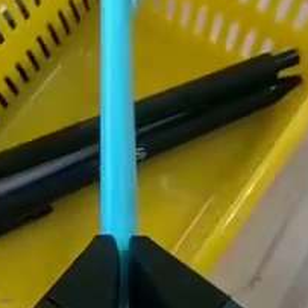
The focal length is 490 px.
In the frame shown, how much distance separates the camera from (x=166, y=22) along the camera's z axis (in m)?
0.209

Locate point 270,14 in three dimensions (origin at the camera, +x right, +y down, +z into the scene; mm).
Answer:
(39, -48, 178)

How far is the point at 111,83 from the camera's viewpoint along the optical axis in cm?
11.4

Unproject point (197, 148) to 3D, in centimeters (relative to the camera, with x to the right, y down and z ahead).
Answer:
(1.6, -0.2, 19.2)

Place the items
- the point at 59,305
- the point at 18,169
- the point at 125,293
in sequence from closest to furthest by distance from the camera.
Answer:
1. the point at 59,305
2. the point at 125,293
3. the point at 18,169

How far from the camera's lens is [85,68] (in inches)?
8.12

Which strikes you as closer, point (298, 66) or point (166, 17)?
point (298, 66)

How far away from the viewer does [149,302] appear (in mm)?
79

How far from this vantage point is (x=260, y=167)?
13.3cm

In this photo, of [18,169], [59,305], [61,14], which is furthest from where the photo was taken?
[61,14]

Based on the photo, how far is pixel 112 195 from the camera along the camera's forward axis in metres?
0.105

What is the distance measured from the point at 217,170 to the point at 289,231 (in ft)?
0.108

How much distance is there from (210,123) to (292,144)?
0.050 m

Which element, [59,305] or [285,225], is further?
[285,225]

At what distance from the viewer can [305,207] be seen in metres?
0.186

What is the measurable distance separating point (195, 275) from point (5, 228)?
0.113 meters

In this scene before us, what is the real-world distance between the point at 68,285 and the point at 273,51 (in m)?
0.138

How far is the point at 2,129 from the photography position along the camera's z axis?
0.196m

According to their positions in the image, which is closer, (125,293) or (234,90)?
(125,293)

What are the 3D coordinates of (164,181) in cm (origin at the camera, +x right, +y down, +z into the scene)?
(0.3, 1.0, 18.8)

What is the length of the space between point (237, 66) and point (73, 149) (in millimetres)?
64

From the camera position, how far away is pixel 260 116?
0.641 feet

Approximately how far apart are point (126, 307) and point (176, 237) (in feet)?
0.298
